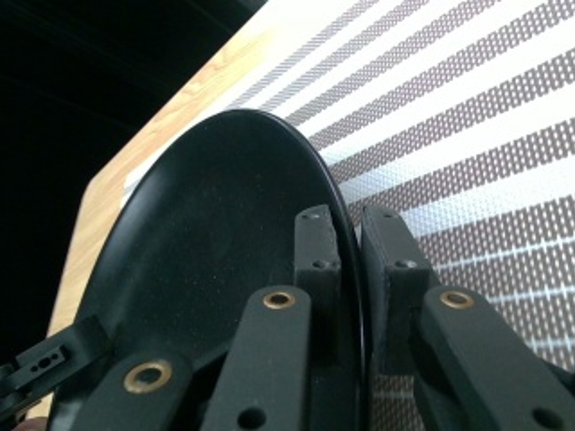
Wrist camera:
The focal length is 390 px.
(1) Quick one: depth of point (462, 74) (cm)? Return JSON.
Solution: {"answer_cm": 13.9}
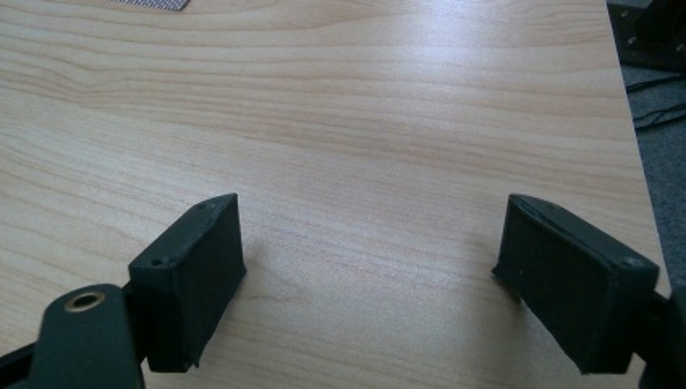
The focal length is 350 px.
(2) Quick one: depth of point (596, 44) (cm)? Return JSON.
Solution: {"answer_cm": 14.9}
